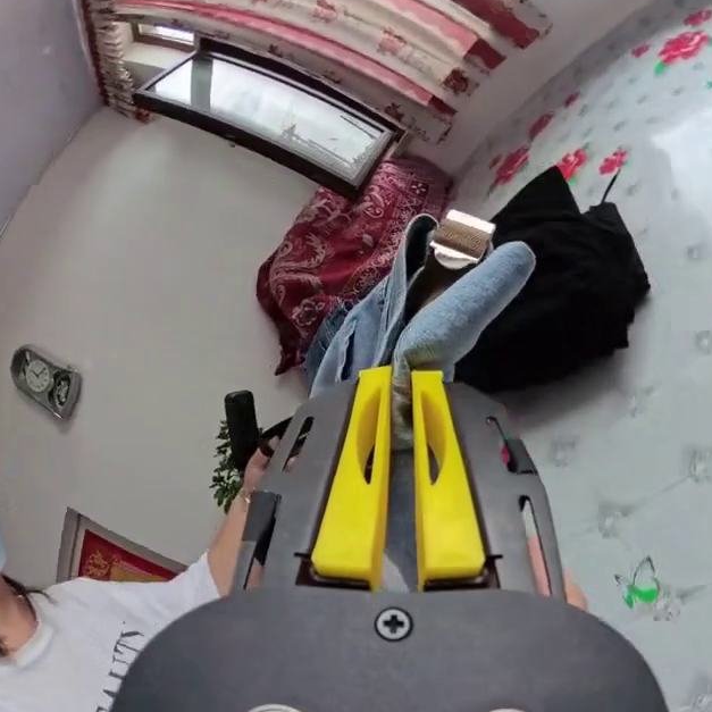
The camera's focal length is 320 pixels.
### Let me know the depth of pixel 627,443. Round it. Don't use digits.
twenty-seven centimetres

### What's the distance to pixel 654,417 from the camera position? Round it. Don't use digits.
twenty-five centimetres

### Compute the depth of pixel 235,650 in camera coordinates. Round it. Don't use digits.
four centimetres

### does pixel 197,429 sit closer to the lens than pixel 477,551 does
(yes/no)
no

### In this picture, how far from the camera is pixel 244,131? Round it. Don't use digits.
one hundred twenty-five centimetres

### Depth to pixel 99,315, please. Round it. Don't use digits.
one hundred forty-four centimetres

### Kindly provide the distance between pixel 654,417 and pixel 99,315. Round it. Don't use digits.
two hundred twelve centimetres

